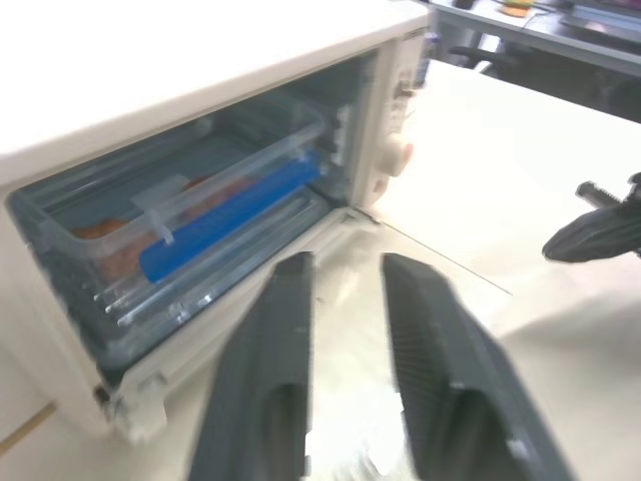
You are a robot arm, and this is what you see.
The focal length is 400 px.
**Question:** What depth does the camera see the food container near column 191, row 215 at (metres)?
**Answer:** approx. 0.217 metres

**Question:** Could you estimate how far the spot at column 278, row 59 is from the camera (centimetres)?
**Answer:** approx. 17.1 centimetres

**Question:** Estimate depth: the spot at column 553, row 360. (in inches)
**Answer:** approx. 11.3 inches

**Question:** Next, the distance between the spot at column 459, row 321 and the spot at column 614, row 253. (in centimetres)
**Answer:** approx. 29.1 centimetres

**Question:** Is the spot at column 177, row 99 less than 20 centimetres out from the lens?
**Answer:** yes

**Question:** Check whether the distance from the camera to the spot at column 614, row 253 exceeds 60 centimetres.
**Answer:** no

